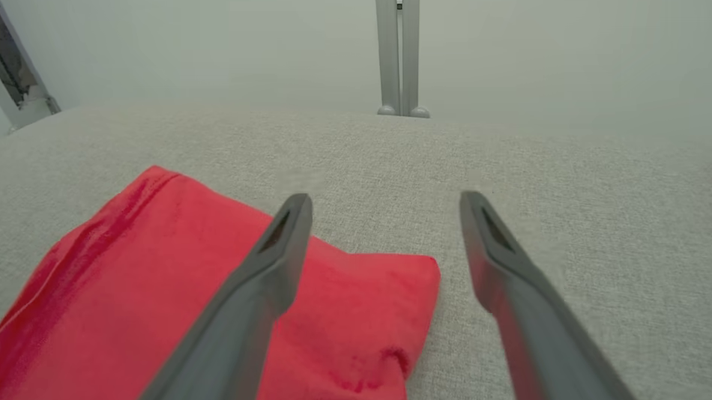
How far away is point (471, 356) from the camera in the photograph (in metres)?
0.19

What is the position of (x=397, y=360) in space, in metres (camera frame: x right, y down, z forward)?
(0.019, 0.074, 0.176)

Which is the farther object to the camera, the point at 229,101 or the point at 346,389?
the point at 229,101

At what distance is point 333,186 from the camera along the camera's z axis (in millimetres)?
312

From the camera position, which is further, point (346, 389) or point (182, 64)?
point (182, 64)

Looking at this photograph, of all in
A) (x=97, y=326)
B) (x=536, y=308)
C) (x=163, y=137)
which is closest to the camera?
(x=536, y=308)

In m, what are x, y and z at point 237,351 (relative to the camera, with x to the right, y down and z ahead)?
(-0.021, 0.027, 0.068)

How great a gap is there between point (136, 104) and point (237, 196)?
1.129 ft

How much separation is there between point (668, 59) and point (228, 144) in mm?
677

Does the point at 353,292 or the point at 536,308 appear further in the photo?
the point at 353,292

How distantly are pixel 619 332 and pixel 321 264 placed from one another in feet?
0.54

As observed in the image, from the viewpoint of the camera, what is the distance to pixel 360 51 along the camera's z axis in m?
0.70

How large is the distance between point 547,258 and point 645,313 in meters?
0.06

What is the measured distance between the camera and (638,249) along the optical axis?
0.767 ft

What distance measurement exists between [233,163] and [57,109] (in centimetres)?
106.6

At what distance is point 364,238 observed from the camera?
0.855 feet

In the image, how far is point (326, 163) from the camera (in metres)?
0.34

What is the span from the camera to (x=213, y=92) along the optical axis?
0.87 m

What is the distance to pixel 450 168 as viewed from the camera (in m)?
0.32

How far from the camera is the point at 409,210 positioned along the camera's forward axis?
11.02 inches

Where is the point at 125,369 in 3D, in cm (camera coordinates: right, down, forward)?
(-10.5, 7.7, 17.5)

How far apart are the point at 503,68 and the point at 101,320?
0.66 metres

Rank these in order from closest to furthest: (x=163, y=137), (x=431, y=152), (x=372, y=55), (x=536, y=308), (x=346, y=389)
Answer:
(x=536, y=308) → (x=346, y=389) → (x=431, y=152) → (x=163, y=137) → (x=372, y=55)
